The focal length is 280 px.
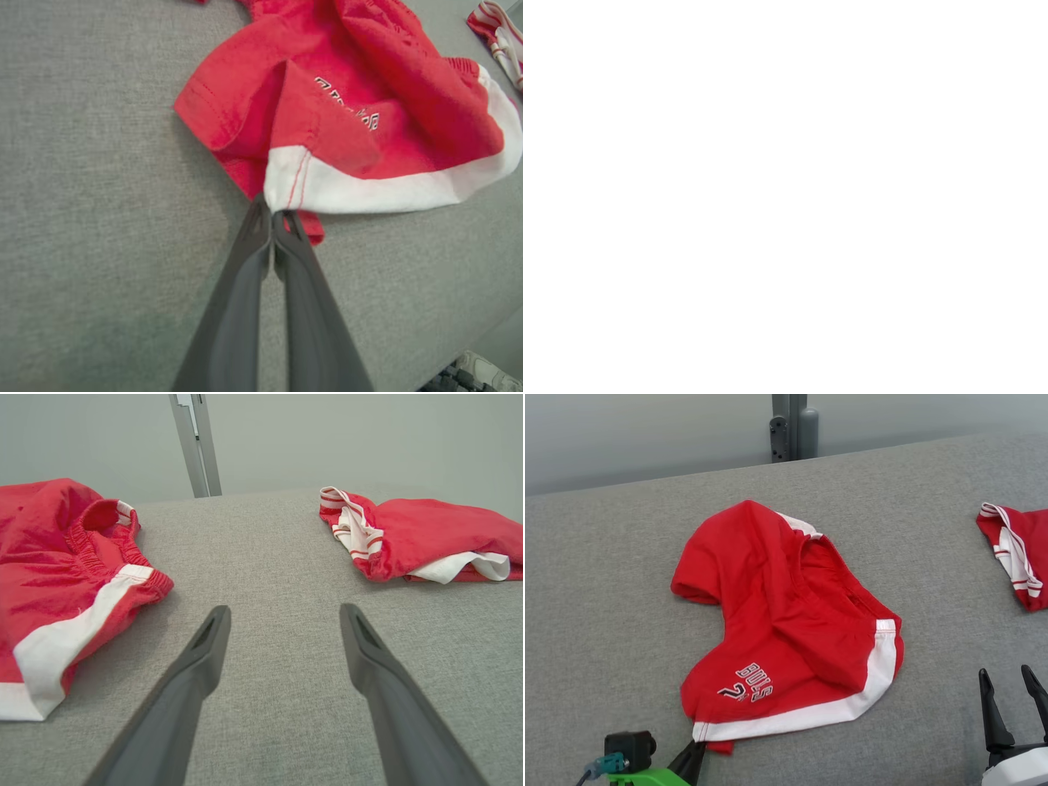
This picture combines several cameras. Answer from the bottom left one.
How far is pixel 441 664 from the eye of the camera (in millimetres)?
184

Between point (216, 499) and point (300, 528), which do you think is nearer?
point (300, 528)

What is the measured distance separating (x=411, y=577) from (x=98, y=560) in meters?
0.276

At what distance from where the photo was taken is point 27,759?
0.158m

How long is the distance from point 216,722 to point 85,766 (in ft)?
0.250

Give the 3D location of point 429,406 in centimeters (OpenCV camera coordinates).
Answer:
(39.9, -43.9, 62.3)

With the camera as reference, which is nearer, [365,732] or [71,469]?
[365,732]

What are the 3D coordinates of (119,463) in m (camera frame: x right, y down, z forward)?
(-0.346, -0.309, 0.675)

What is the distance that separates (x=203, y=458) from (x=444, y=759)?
29.77 inches

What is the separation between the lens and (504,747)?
148 millimetres

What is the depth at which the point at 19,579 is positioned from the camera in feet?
0.681

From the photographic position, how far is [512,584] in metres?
0.238

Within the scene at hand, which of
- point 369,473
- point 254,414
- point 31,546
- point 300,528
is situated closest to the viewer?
point 31,546

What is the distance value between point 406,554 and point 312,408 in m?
0.559

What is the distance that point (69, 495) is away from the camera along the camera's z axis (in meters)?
0.288

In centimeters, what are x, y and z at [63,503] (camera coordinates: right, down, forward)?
(-19.8, -8.6, 27.6)

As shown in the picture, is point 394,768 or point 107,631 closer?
point 394,768

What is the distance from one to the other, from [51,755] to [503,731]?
10.59 inches

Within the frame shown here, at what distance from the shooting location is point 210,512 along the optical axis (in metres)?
0.384

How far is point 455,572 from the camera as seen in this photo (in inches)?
8.33

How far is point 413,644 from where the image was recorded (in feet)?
0.642

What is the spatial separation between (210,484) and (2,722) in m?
0.669

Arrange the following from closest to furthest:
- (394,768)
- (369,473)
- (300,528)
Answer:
1. (394,768)
2. (300,528)
3. (369,473)
